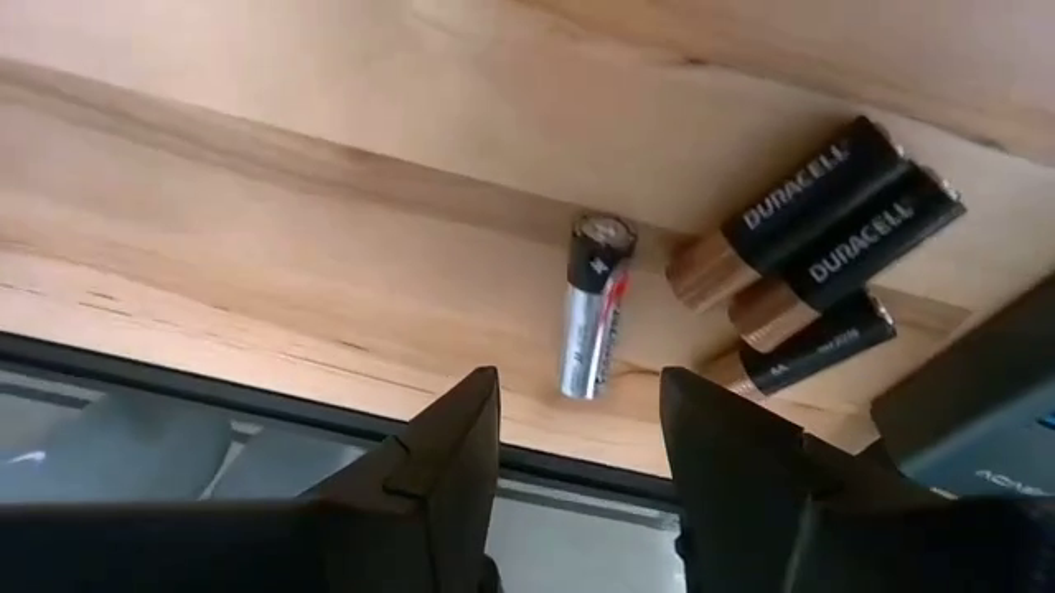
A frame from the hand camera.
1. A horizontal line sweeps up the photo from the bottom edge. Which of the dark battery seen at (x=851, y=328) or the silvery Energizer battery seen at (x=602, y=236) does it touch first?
The dark battery.
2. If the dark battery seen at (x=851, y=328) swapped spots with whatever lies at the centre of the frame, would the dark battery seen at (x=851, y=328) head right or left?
Left.
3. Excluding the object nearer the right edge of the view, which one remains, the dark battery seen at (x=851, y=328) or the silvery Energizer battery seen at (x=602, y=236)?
The silvery Energizer battery.
